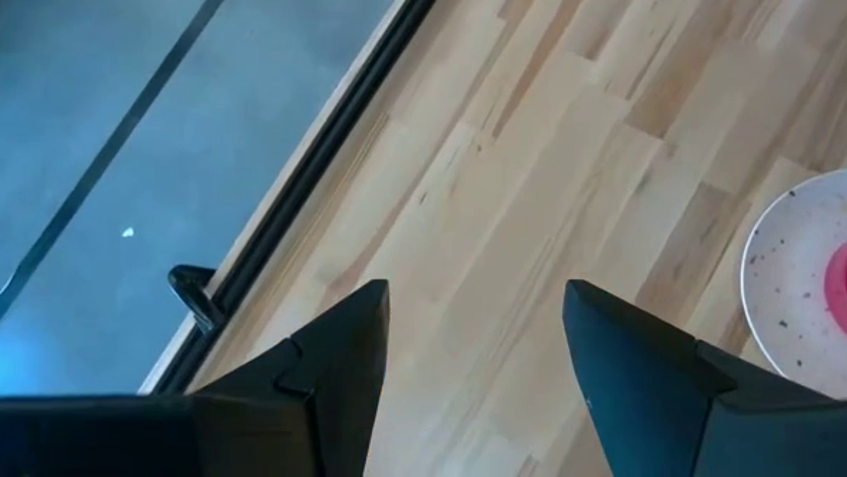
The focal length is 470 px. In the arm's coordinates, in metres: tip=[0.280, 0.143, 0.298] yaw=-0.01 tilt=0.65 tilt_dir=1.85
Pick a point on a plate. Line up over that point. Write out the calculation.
Plate: pixel (793, 284)
Going straight down, the gripper lands at: (536, 340)
Offset right in the image ≈ 0.210 m
Offset up in the image ≈ 0.041 m
Image right, in the arm's axes = (cos(yaw), sin(yaw)) = (cos(-0.01), sin(-0.01)) = (1.000, -0.010)
Image up, in the arm's axes = (-sin(yaw), cos(yaw)) = (0.010, 1.000)
Move = offset right · image right + offset up · image up = 0.210 · (1.000, -0.010) + 0.041 · (0.010, 1.000) = (0.210, 0.039) m
Target = tip + move = (0.280, 0.143) + (0.210, 0.039) = (0.490, 0.182) m
Length of the move = √(0.210² + 0.039²) = 0.214 m
Already lined up (within 0.02 m)? 0.214 ≥ 0.02, so no
